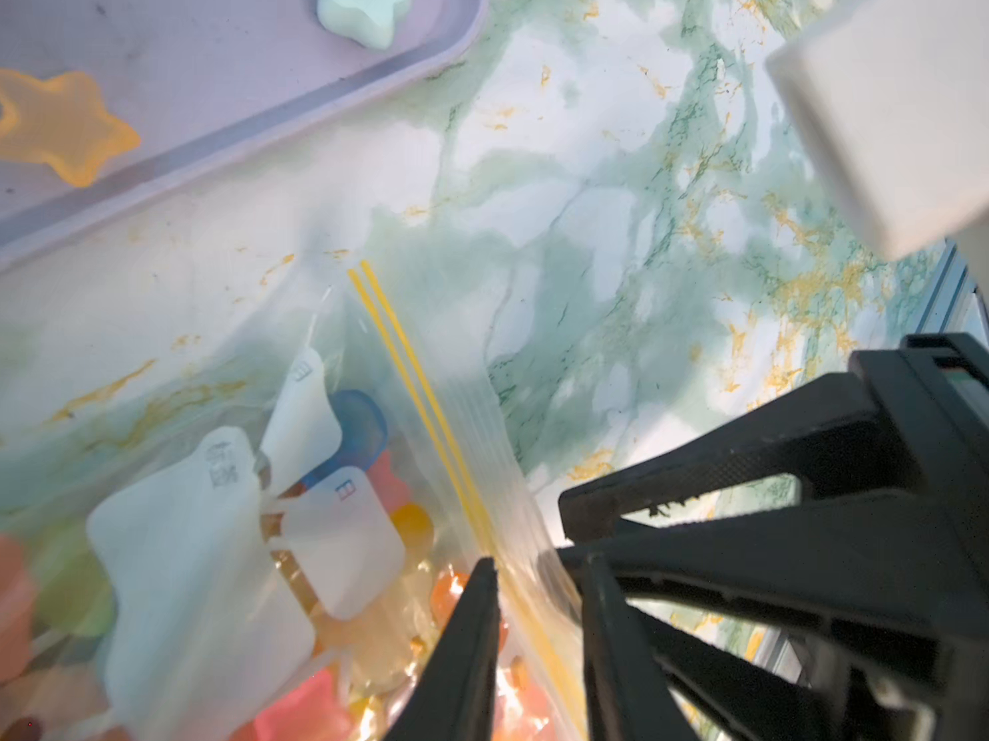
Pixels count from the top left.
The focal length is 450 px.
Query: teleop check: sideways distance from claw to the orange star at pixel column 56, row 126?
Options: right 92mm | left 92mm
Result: left 92mm
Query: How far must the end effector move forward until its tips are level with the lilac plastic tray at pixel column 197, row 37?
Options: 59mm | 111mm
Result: 59mm
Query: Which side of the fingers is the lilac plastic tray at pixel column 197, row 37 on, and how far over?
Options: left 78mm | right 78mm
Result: left 78mm
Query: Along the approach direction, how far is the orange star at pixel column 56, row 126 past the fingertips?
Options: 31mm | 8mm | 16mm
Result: 31mm
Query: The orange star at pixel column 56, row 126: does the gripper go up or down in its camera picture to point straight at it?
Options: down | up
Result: up
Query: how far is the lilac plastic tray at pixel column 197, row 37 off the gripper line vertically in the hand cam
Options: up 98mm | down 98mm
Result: up 98mm
